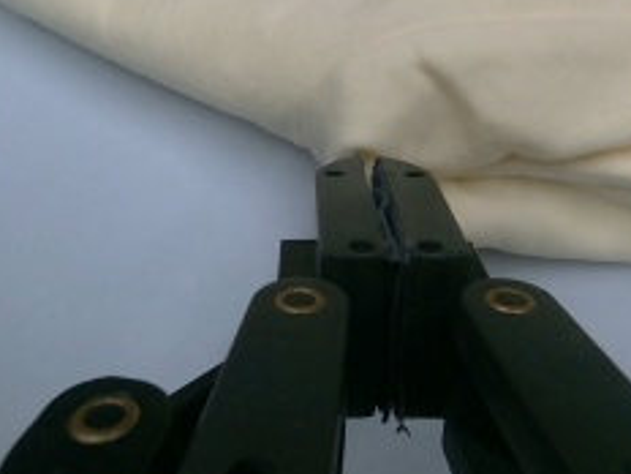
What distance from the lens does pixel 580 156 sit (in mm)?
101

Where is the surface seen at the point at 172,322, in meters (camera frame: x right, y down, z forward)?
(-0.031, 0.019, 0.131)

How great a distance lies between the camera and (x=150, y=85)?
0.537 feet

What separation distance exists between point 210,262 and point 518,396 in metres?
0.088

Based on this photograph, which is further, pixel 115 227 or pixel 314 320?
pixel 115 227

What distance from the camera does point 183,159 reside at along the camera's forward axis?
0.493 ft

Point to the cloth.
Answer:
[567,69]

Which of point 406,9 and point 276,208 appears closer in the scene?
point 406,9

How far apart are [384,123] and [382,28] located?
1.8cm

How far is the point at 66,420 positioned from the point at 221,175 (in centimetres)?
9.2

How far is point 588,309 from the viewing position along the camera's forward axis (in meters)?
0.111

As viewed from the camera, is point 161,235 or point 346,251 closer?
point 346,251

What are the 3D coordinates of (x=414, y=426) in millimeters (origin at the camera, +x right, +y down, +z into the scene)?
(19, 35, 110)

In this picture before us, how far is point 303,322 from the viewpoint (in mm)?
72

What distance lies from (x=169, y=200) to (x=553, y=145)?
0.089m

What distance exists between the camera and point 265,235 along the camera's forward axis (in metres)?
0.137

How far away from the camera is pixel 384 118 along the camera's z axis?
0.106m

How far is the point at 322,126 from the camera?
0.113m
